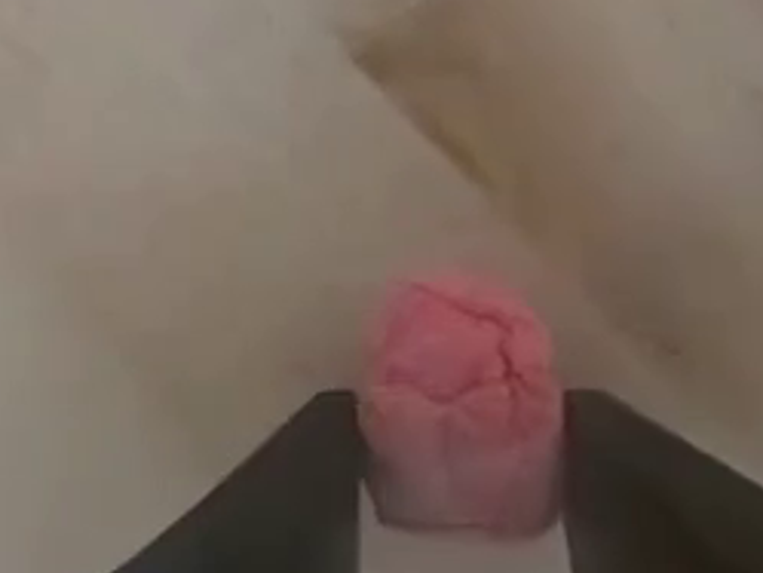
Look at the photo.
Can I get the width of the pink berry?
2.0 centimetres.
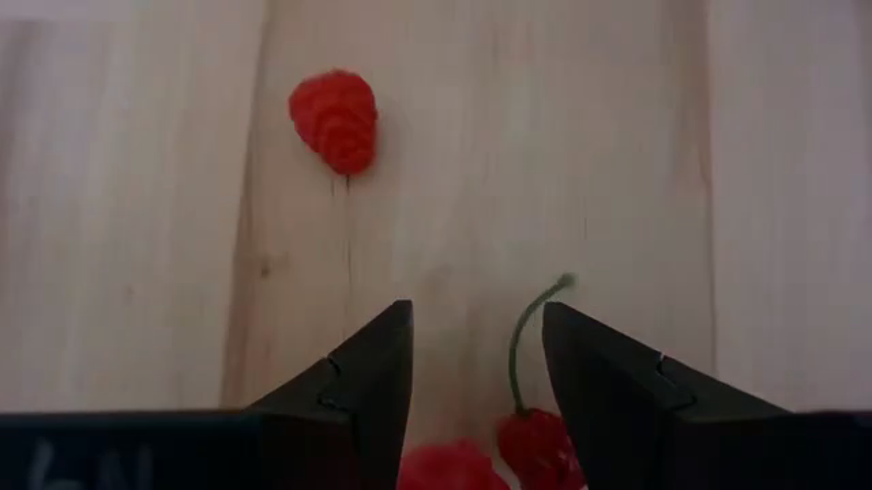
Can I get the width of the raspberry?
2.2 centimetres.
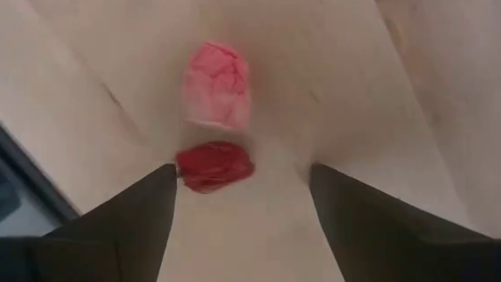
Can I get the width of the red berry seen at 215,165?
1.8 centimetres.
